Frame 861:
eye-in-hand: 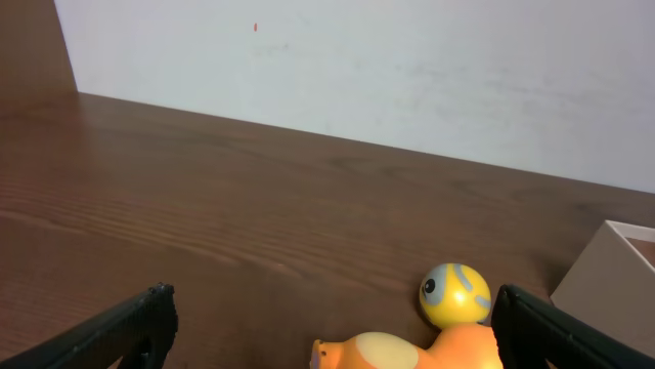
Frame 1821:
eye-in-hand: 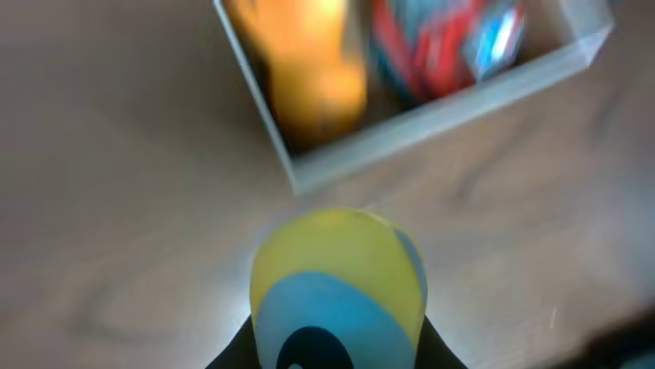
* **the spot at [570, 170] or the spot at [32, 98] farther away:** The spot at [570, 170]
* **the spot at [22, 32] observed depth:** 0.246 metres
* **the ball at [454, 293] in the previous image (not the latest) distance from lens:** 0.263 metres
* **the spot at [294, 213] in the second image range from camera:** 0.259 metres
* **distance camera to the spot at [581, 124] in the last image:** 0.286 metres
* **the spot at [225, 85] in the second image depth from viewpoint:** 0.258 metres
